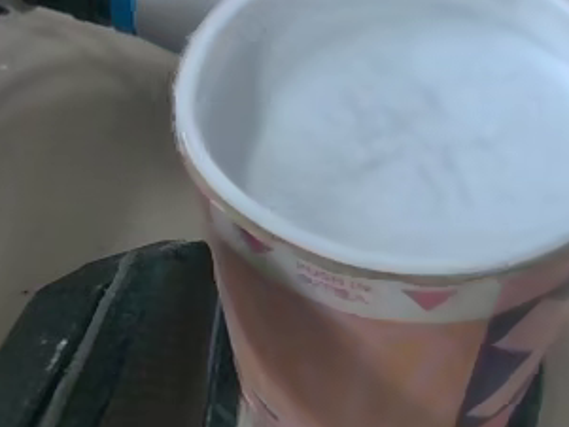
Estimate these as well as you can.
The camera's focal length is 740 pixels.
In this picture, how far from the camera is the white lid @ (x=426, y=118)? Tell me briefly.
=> 10.9 cm from the camera.
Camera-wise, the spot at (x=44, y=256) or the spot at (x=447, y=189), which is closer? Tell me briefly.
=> The spot at (x=447, y=189).
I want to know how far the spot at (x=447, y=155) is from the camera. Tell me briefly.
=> 10.4 cm or so.
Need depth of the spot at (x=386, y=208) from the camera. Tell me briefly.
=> 9.8 cm or so.
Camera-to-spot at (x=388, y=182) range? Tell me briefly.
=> Roughly 10.1 cm from the viewpoint.
